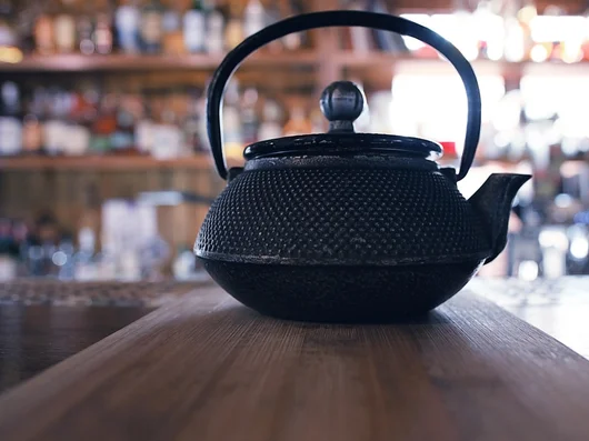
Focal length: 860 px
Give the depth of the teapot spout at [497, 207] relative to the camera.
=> 44.4 cm
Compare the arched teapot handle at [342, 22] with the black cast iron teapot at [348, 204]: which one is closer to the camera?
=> The black cast iron teapot
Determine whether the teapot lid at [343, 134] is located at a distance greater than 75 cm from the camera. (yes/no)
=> No
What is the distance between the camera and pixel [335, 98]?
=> 44.1 cm
